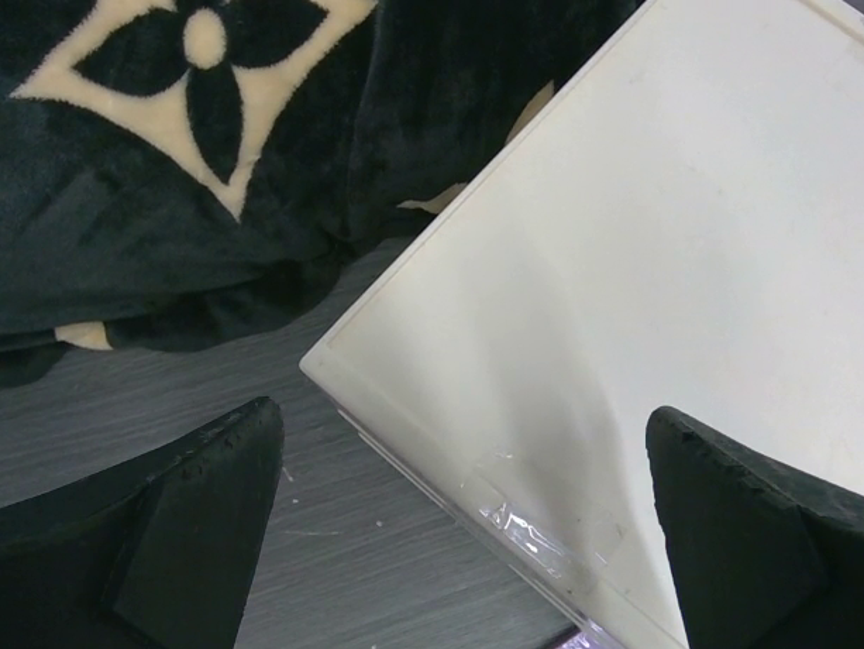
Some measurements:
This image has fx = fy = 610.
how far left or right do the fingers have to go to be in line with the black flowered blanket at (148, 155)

left by 14.7cm

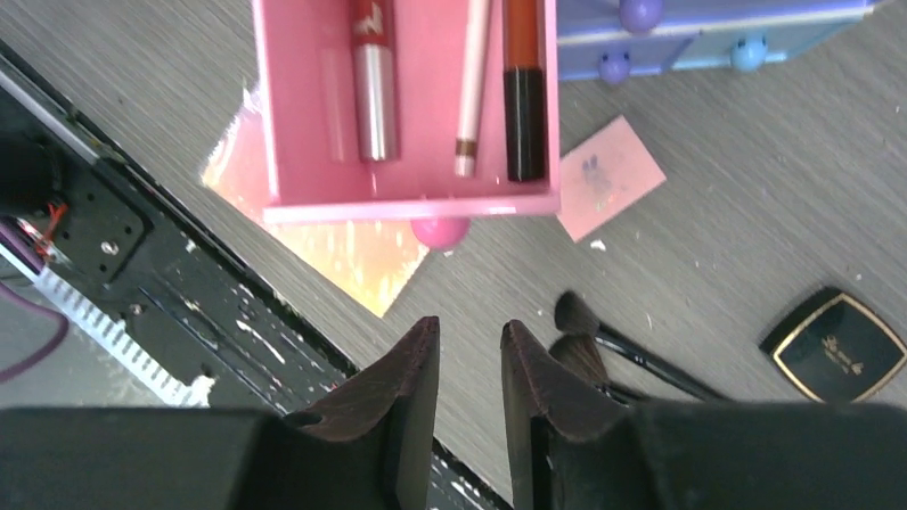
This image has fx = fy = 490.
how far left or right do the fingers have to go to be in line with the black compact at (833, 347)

right by 23.4cm

